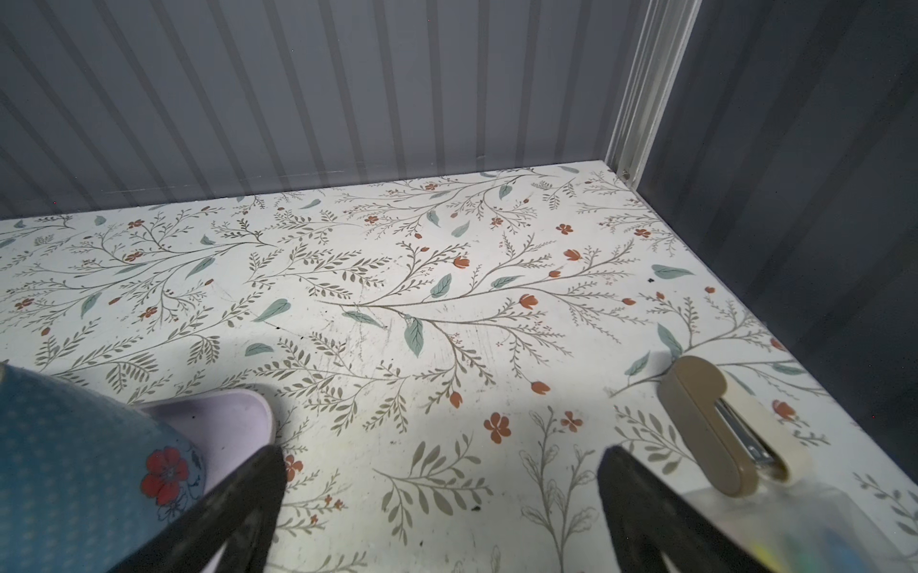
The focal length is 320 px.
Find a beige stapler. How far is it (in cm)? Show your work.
Pixel: (720, 426)
Edge pixels: (695, 458), (759, 402)
Span in pixels = sqrt((759 - 695)^2 + (458 - 402)^2) = 85 px
Actual span: about 4.5 cm
Distance = focal length * actual span / span in pixels = 320 * 4.5 / 85 = 16.9 cm
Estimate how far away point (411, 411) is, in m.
0.211
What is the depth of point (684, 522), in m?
0.064
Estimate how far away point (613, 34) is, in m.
0.369
